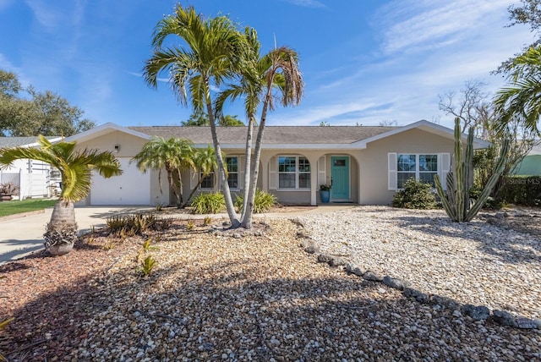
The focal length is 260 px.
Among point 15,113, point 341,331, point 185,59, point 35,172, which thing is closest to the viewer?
point 341,331

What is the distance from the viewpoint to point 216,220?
27.3ft

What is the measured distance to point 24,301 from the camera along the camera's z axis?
3234mm

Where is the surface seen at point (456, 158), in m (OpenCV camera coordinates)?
(5.39, -0.65, 7.64)

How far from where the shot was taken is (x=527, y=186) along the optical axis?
1199cm

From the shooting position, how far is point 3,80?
27844 millimetres

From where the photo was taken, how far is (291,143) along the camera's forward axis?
465 inches

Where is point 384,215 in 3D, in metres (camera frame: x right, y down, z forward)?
(3.91, 1.18, 9.09)

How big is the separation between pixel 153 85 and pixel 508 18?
611 inches

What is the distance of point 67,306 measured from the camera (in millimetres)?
3070

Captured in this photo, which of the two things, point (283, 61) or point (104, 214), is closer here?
point (283, 61)

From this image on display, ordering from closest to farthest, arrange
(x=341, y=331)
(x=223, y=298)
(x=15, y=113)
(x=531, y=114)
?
(x=341, y=331)
(x=223, y=298)
(x=531, y=114)
(x=15, y=113)

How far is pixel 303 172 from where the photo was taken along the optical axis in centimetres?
1323

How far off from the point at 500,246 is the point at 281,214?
6.04 metres

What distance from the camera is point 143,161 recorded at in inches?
377

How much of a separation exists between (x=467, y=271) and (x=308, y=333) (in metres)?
3.15

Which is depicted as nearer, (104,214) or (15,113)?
(104,214)

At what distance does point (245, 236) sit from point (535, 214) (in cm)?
1054

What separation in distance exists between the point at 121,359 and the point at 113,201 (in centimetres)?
1206

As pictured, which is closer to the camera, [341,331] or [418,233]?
[341,331]

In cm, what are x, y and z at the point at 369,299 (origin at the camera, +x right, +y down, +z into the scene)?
(118, 141, 314)

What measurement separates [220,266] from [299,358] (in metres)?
2.33

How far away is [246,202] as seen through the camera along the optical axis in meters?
6.55
